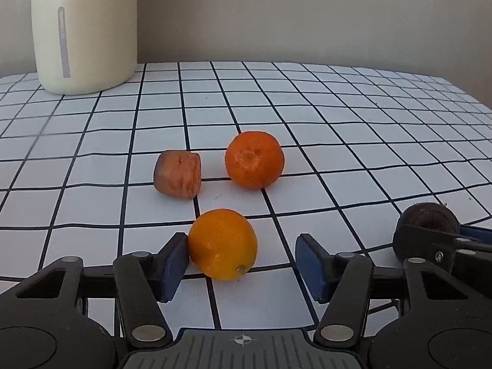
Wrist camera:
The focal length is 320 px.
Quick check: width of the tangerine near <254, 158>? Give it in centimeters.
3.9 cm

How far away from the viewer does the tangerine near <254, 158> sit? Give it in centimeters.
20.3 cm

